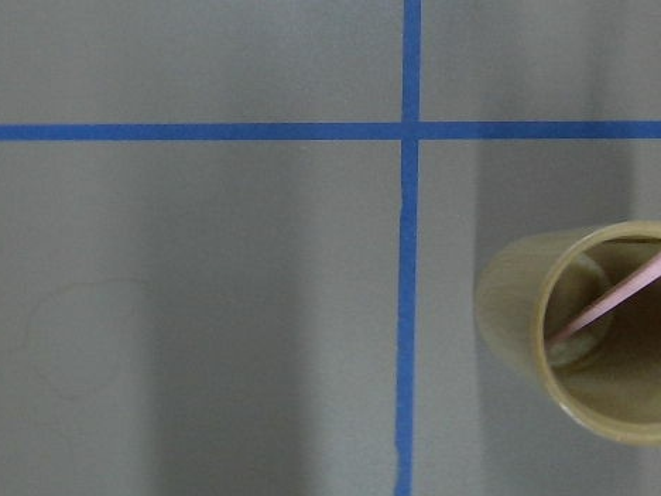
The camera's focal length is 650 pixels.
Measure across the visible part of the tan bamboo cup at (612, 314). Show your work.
Real size ≈ 7.8 cm
Endpoints: (612, 225), (612, 438)
Size in pixels = 438 − 225 = 213 px
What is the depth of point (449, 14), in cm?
37.8
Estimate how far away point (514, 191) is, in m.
0.373
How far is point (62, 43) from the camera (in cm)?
40.1
